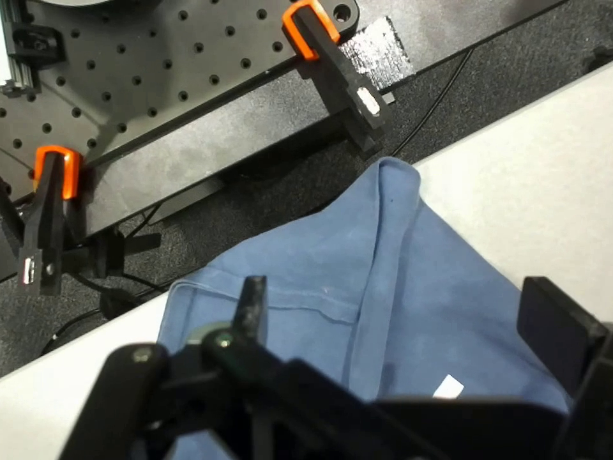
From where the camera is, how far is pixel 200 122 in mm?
351

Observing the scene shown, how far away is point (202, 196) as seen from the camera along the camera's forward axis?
1.050m

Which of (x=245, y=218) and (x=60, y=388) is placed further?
(x=245, y=218)

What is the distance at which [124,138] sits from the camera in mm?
343

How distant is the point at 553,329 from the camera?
138 mm

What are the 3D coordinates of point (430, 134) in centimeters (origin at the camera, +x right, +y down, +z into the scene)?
(27.8, -21.5, 105.9)

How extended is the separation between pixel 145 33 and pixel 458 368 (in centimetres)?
33.9

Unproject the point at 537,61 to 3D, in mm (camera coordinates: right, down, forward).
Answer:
(507, -370, 1036)

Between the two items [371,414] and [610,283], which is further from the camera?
[610,283]

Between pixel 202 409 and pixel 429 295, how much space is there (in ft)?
0.866

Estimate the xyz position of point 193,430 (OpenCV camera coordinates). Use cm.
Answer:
(-2.8, 5.0, 11.5)

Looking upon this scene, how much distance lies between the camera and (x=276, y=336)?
14.17 inches

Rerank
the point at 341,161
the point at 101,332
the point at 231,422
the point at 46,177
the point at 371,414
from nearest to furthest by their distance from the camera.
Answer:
1. the point at 371,414
2. the point at 231,422
3. the point at 46,177
4. the point at 101,332
5. the point at 341,161

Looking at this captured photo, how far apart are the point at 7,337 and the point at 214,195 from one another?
64.9 cm

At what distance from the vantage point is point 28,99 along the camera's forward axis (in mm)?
345

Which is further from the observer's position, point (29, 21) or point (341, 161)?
point (341, 161)

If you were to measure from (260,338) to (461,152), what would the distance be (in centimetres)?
26.9

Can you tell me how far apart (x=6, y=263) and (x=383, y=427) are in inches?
14.91

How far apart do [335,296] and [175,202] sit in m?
0.795

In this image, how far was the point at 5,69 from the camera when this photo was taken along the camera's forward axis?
1.048 ft

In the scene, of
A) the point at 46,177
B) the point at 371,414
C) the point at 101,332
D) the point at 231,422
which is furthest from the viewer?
the point at 101,332

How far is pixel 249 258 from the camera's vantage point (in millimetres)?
341

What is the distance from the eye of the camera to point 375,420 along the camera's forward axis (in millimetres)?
79
